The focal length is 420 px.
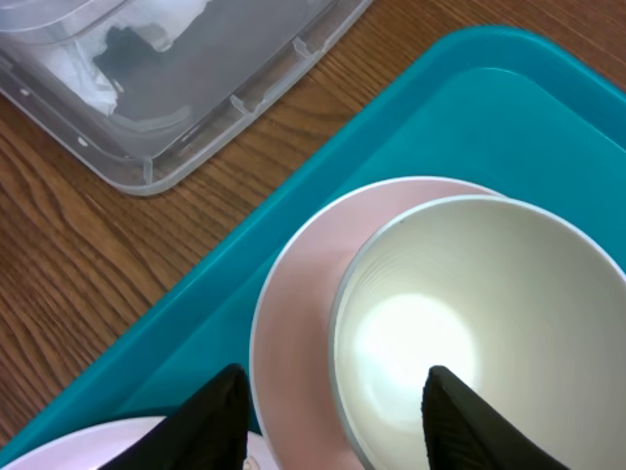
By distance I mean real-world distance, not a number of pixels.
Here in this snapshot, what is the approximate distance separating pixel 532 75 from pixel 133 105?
204 mm

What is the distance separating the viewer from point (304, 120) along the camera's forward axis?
216 mm

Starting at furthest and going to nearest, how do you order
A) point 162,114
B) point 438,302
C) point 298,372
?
point 162,114 → point 438,302 → point 298,372

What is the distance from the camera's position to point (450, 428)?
2.90 inches

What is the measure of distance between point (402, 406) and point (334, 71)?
168mm

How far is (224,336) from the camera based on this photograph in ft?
0.585

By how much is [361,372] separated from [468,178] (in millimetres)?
108

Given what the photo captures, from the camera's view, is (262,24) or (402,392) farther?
(262,24)

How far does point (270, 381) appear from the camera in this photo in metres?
0.131

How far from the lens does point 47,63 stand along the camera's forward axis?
0.189 m

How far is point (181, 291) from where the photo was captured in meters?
0.172

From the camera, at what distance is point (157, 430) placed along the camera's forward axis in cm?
6.7

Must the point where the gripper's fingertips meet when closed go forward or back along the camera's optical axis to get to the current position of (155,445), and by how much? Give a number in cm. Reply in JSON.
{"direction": "back", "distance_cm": 3.3}

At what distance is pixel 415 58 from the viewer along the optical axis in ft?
0.748

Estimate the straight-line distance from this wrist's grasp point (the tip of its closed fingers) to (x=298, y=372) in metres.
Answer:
0.045

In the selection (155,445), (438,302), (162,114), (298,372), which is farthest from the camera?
(162,114)

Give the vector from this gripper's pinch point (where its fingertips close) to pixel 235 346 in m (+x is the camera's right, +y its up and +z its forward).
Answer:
(-0.037, -0.012, 0.082)

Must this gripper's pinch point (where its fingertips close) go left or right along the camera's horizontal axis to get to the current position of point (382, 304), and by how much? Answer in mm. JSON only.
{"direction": "right", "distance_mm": 23}

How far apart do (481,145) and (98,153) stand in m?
0.186

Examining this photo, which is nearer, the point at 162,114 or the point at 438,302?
the point at 438,302

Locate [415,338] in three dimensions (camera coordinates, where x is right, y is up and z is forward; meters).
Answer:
(0.040, -0.040, 0.164)

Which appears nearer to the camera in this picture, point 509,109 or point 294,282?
point 294,282

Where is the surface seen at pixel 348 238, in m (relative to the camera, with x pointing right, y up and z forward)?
(0.013, -0.001, 0.150)

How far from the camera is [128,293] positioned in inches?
7.42

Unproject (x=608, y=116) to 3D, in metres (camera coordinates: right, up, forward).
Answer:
(0.151, 0.061, 0.207)

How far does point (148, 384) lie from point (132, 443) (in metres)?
0.025

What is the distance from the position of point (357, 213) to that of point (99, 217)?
125 mm
